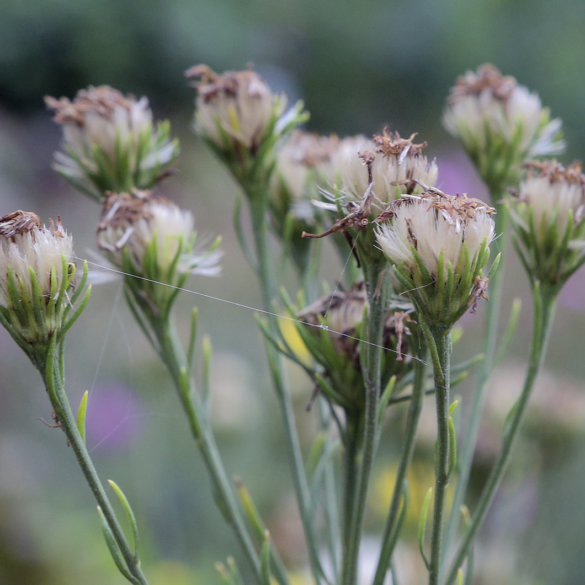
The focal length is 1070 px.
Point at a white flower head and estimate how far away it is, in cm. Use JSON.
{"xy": [439, 250], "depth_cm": 9.1}
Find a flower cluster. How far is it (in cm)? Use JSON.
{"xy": [27, 277], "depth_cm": 9.3}
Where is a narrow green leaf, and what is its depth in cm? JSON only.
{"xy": [129, 517], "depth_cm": 9.4}
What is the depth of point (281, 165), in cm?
13.3
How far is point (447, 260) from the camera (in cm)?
9.1
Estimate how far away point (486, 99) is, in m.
0.13
